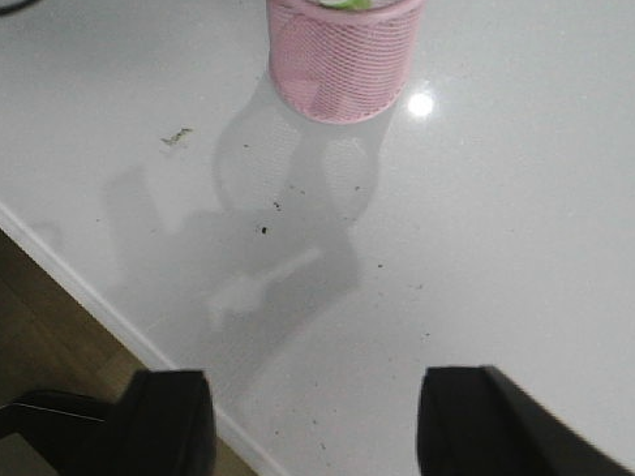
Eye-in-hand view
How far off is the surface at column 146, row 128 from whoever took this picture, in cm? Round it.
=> I'd estimate 37 centimeters.
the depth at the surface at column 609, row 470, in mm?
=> Close to 82 millimeters.
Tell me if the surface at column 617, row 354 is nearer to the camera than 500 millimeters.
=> Yep
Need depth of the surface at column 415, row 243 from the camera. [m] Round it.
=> Its depth is about 0.35 meters.
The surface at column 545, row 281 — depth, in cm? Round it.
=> It's 34 centimeters away.
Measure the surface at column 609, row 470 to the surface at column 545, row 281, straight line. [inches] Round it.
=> Roughly 11 inches.
